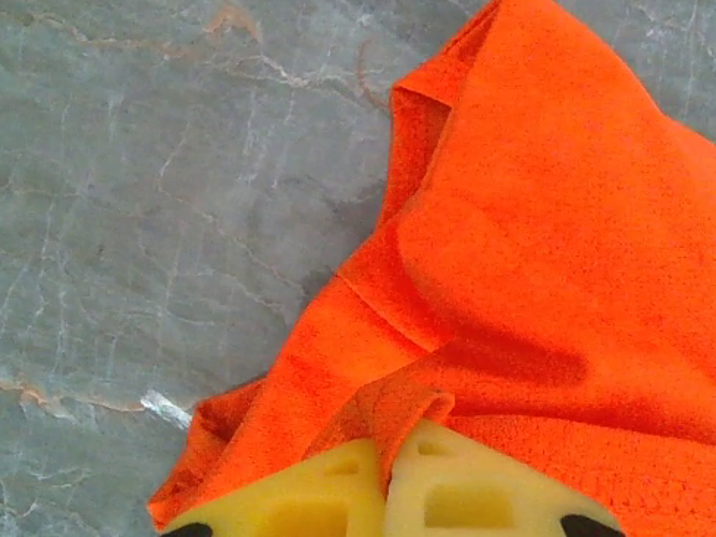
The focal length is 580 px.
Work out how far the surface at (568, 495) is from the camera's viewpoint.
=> 68 millimetres
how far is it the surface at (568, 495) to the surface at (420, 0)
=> 173 millimetres
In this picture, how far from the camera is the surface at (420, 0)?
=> 193 millimetres
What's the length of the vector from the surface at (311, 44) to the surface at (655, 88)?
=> 120 millimetres
